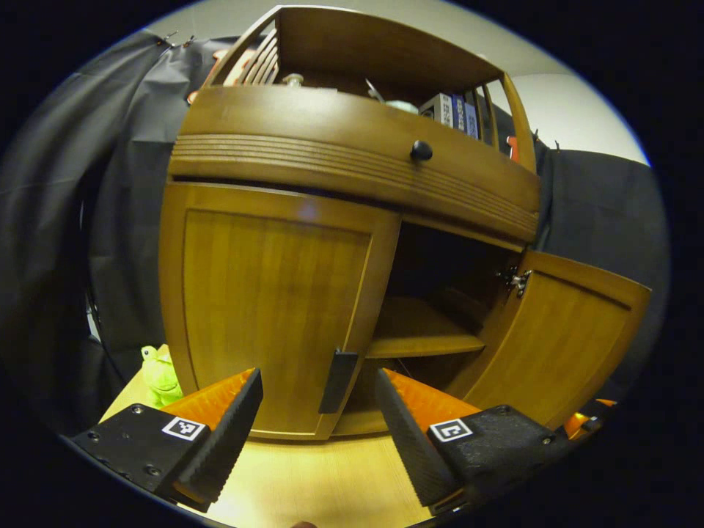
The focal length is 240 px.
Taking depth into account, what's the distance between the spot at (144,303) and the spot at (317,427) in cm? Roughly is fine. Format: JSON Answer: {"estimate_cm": 71}
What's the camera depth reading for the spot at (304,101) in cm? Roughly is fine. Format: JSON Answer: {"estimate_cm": 19}
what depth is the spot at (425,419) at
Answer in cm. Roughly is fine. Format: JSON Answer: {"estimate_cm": 8}
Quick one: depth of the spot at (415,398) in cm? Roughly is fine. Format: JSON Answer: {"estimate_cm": 11}
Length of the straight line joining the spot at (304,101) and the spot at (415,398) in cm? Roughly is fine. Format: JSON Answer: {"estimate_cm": 31}
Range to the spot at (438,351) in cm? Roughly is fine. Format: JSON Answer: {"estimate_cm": 38}
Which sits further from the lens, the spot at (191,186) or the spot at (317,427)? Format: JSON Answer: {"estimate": "spot at (317,427)"}
